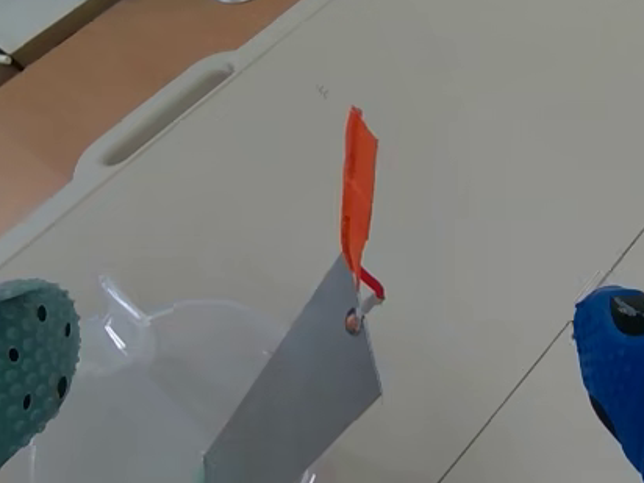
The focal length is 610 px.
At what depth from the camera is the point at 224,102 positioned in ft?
1.289

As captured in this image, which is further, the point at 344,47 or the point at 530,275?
the point at 344,47

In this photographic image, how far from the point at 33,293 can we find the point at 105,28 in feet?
2.687

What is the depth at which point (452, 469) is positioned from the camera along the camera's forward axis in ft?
0.804

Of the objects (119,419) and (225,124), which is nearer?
(119,419)

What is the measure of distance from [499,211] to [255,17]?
1.881ft

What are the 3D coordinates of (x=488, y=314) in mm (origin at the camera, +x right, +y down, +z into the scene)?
(78, 34, 280)

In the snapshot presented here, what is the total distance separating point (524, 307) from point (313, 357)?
14.7 centimetres

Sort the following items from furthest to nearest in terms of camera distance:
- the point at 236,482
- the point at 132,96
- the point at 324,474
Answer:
1. the point at 132,96
2. the point at 324,474
3. the point at 236,482

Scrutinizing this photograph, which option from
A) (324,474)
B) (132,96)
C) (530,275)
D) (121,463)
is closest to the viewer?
(121,463)

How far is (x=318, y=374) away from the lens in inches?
6.45

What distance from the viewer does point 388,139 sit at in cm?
35.1

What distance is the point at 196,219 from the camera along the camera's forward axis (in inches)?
13.62

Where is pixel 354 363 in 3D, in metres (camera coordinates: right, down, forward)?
(0.008, 0.030, 0.148)

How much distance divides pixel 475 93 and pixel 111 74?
0.558 m

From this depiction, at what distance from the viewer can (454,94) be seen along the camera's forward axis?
0.361 metres

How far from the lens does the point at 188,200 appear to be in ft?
1.162

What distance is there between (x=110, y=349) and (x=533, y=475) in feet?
0.563

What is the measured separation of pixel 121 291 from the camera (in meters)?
0.327

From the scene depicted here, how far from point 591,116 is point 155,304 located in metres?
0.255

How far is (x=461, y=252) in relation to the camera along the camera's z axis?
301 millimetres

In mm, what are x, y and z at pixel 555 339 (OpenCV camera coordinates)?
(106, 45, 267)

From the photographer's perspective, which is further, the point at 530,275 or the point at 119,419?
the point at 530,275
